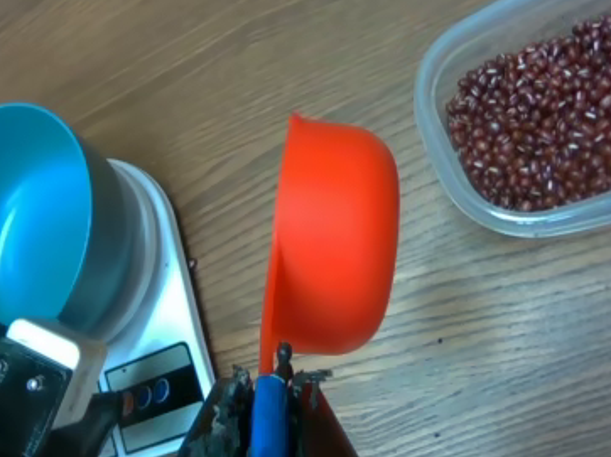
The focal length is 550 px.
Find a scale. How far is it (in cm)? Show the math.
Location: (159, 370)
Endpoints: (149, 176), (157, 456)
Apparent size = √((157 - 149)² + (456 - 176)²) = 280 px
Real size ≈ 18.8 cm
Depth = focal length × real size / apparent size = 550 × 18.8 / 280 = 36.9 cm
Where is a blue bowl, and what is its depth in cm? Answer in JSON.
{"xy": [12, 252], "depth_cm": 40.5}
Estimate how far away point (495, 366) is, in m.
0.30
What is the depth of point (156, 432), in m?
0.35
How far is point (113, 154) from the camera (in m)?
0.45
